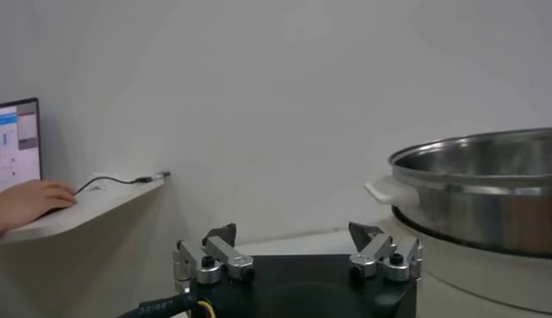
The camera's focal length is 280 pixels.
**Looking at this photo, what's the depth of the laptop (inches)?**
approximately 28 inches

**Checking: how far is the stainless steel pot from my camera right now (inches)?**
approximately 10 inches

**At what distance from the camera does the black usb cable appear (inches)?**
approximately 28 inches

